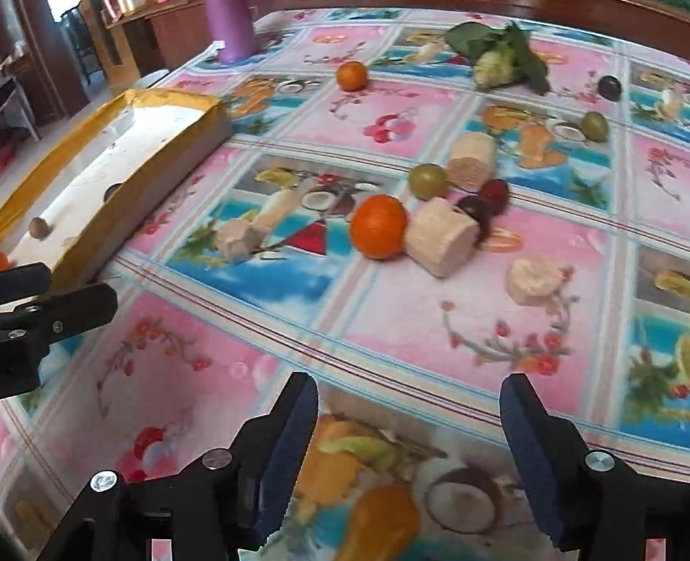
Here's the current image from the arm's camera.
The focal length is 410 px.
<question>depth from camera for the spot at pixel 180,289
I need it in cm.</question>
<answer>~24.6 cm.</answer>
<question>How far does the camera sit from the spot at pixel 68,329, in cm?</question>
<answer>~13.1 cm.</answer>
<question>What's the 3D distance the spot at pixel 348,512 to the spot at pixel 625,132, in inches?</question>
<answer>~14.1 in.</answer>
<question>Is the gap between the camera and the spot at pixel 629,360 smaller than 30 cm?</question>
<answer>Yes.</answer>
